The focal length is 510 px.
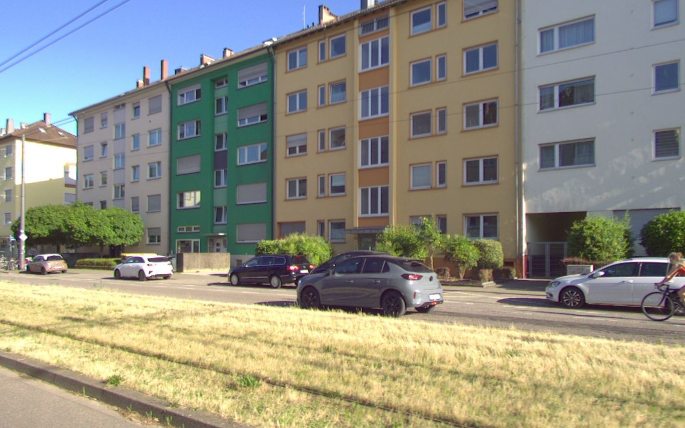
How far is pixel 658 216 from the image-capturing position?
20.8 metres

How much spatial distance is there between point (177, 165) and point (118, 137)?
1073 centimetres

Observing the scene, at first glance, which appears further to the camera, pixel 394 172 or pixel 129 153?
pixel 129 153

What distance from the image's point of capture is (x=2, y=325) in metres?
8.32

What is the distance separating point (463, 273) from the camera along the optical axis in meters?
11.8

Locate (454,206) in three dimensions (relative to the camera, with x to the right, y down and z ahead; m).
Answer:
(5.92, -0.34, 27.70)

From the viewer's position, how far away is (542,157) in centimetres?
2571

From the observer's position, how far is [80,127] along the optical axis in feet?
171

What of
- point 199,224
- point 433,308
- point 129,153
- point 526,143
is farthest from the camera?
point 129,153

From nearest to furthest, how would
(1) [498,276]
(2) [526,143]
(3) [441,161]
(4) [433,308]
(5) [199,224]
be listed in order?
(4) [433,308]
(1) [498,276]
(2) [526,143]
(3) [441,161]
(5) [199,224]

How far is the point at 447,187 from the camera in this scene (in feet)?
91.9

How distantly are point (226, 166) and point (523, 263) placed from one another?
22690 mm

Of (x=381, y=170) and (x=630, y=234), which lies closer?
(x=630, y=234)

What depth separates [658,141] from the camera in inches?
900

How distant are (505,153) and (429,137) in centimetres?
434

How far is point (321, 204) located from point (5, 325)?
25.1 metres

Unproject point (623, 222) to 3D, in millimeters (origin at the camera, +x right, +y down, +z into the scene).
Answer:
(11243, 359, 21377)

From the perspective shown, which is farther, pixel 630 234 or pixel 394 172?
pixel 394 172

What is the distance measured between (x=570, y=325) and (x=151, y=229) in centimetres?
3915

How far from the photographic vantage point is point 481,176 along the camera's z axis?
2712cm

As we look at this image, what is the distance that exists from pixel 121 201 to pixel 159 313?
4090cm

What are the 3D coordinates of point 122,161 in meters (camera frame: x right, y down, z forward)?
(-21.40, -4.95, 48.74)

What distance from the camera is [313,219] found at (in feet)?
109
